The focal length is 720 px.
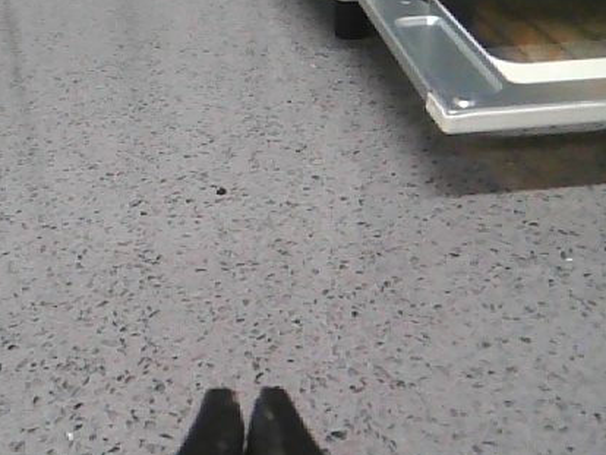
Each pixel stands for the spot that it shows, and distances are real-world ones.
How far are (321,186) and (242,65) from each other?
0.424 ft

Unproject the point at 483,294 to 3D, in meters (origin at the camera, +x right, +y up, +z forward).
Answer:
(0.052, -0.020, 0.215)

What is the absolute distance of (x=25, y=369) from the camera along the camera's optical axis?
0.19 meters

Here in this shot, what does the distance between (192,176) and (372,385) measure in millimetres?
122

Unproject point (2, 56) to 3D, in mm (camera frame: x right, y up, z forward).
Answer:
(-162, 93, 381)

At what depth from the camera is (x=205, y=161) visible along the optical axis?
28.2 cm

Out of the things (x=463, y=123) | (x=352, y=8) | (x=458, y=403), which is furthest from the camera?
(x=352, y=8)

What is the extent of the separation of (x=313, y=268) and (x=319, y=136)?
0.09 meters

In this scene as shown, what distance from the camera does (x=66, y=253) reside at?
0.23 meters

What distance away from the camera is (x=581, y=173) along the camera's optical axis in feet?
0.89

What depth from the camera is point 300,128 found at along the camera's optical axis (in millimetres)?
307

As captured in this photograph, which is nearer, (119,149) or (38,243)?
(38,243)

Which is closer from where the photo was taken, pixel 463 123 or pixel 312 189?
pixel 463 123

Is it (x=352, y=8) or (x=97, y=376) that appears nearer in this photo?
(x=97, y=376)

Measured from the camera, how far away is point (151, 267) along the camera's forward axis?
0.740ft

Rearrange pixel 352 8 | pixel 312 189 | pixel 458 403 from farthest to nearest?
pixel 352 8 > pixel 312 189 > pixel 458 403

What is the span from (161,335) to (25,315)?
0.139 ft

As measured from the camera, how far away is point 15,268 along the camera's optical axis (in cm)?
22.5

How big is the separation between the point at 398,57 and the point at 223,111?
0.273 feet

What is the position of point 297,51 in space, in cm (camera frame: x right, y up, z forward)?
(-0.3, 9.3, 38.3)

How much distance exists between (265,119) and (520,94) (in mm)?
110

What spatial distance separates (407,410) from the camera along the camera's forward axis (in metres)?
0.18

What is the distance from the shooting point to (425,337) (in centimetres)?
20.0
